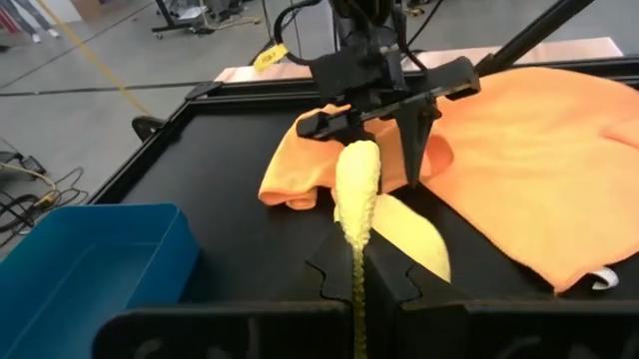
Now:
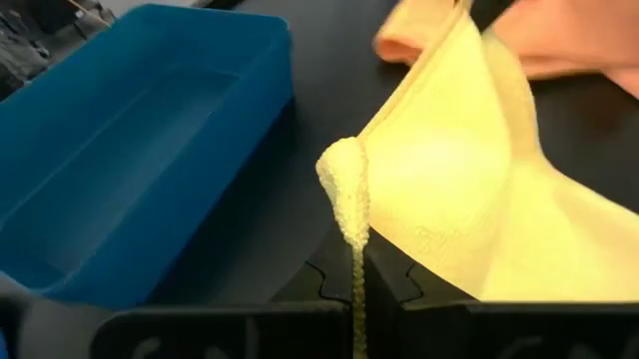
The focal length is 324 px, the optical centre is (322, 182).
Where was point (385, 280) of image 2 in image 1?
on the gripper
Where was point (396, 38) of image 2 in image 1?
[273, 189]
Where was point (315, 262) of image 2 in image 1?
on the gripper
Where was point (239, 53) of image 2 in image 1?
[146, 229]
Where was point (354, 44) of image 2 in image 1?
[246, 190]
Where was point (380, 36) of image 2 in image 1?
[261, 189]
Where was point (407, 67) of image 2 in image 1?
[289, 204]
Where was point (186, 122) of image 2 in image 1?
[108, 300]
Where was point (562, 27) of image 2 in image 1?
[383, 159]
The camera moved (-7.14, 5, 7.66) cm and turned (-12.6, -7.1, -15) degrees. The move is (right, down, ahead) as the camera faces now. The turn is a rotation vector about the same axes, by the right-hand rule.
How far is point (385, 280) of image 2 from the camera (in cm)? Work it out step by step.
In image 1: it moves with the camera, so can't triangulate
Depth ≈ 6.7 cm
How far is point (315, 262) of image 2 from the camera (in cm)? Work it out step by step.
In image 1: it moves with the camera, so can't triangulate
Depth ≈ 7.5 cm
